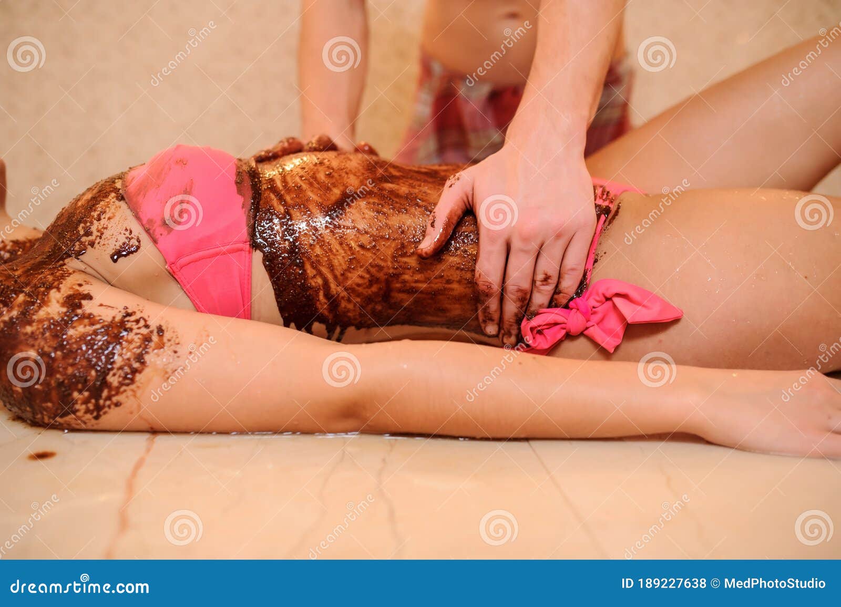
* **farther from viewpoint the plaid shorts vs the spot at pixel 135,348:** the plaid shorts
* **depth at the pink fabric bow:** 63.4 cm
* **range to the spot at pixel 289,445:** 61.8 cm
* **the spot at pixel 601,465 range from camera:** 59.0 cm
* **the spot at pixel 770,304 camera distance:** 61.6 cm
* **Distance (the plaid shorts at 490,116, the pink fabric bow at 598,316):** 43.2 cm
